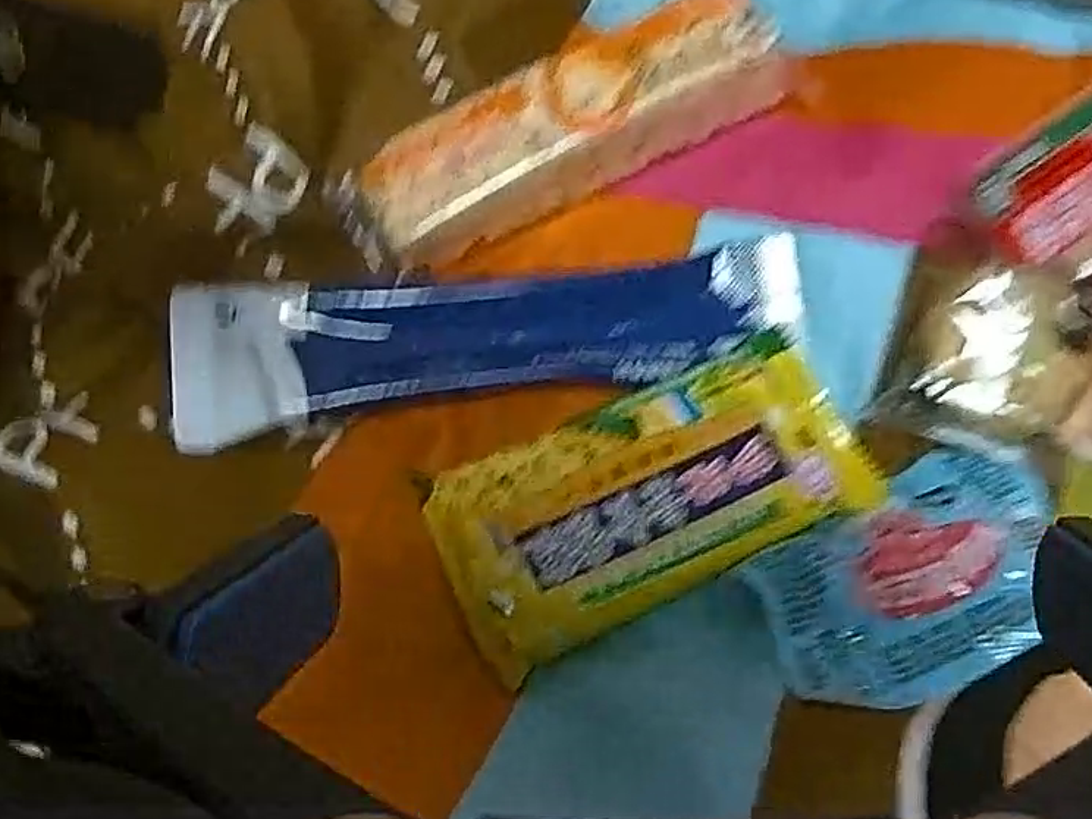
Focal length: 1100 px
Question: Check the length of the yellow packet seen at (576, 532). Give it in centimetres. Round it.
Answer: Looks like 11 centimetres.

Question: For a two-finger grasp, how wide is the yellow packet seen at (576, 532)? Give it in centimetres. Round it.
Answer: About 5 centimetres.

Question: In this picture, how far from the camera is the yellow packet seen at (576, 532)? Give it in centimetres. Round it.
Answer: Approximately 26 centimetres.

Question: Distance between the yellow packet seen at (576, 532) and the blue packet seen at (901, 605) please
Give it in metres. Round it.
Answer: Best guess: 0.08 metres.

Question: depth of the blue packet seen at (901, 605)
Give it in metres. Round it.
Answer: Its depth is about 0.25 metres.

